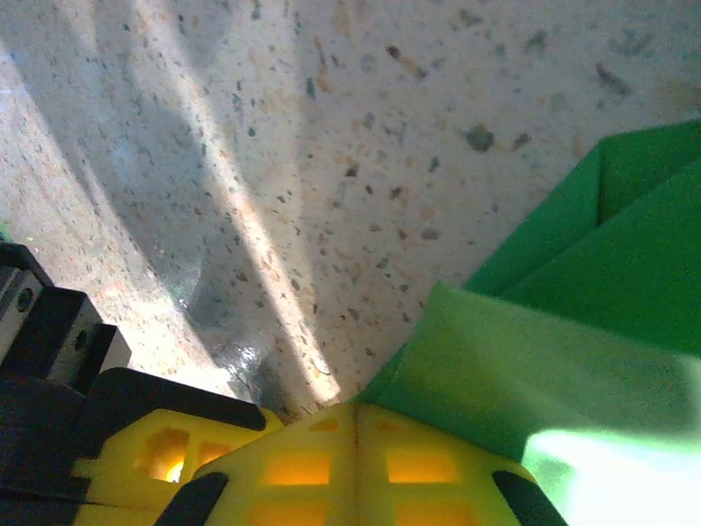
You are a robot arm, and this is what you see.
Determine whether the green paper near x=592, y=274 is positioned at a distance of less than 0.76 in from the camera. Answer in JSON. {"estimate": false}
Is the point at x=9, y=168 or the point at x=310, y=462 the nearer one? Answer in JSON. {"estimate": "point at x=310, y=462"}
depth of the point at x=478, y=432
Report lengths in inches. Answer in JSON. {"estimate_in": 2.7}
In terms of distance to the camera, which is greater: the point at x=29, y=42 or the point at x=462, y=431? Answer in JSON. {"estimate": "point at x=29, y=42"}
